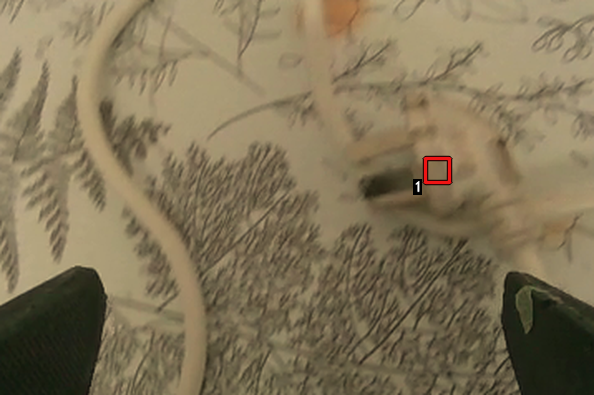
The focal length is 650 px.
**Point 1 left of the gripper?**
no

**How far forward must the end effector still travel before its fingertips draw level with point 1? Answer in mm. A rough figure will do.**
34 millimeters

